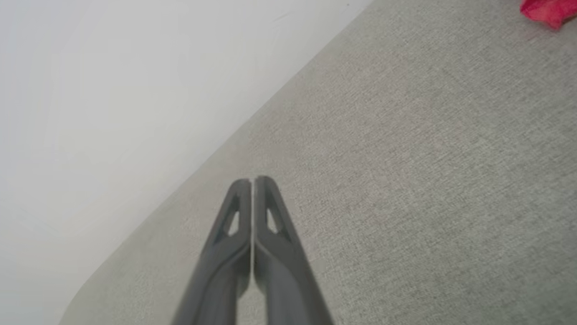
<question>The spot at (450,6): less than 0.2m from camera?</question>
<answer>no</answer>
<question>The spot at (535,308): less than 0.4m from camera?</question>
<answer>yes</answer>
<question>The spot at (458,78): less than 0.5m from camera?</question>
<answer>yes</answer>
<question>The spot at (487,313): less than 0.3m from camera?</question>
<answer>yes</answer>
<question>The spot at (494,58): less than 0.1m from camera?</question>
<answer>no</answer>
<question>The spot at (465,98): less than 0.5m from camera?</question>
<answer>yes</answer>
